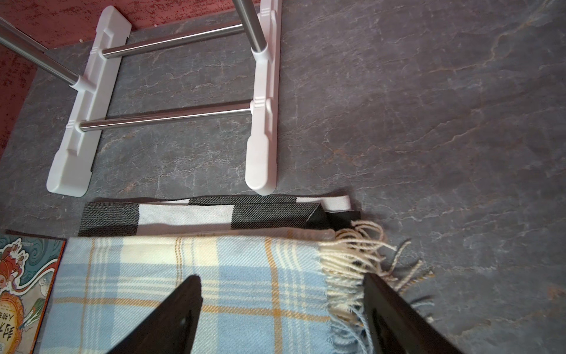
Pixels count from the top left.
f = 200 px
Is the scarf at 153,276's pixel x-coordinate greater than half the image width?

no

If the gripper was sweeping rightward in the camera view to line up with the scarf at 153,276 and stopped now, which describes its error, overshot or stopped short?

overshot

